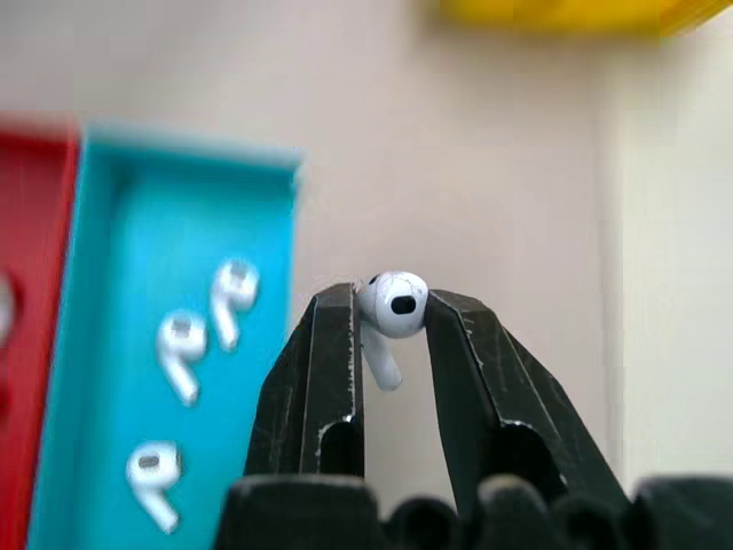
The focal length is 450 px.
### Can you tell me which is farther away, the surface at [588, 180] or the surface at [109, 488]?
surface at [588, 180]

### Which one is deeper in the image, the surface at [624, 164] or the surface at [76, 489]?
surface at [624, 164]

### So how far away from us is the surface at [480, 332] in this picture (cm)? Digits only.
7.5

